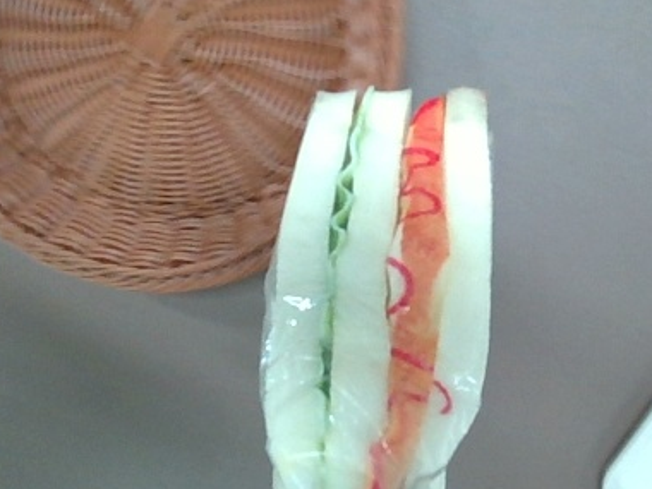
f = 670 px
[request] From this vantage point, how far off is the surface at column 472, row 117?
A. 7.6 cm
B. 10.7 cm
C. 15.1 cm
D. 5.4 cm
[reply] C
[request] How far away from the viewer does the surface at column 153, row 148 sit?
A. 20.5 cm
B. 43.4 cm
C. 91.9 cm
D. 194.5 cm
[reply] B
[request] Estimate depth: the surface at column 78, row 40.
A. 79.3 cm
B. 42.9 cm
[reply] B
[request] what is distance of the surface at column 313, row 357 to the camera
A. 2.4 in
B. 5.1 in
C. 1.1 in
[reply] B
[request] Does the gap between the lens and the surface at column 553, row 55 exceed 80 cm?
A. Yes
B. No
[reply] B
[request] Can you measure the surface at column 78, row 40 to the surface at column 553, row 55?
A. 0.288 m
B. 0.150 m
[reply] A
